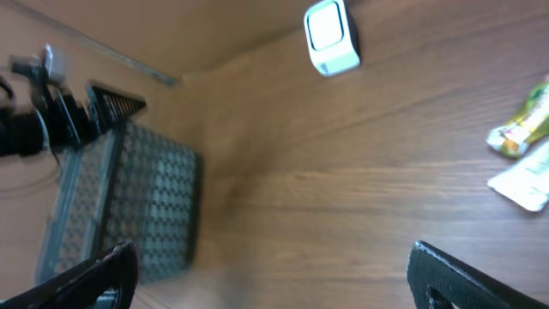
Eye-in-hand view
1. how far in front of the tool tip is the green packet located at (511, 137), along the approach
0.254 m
2. right of the claw: the green packet located at (511, 137)? Answer yes or no.
yes
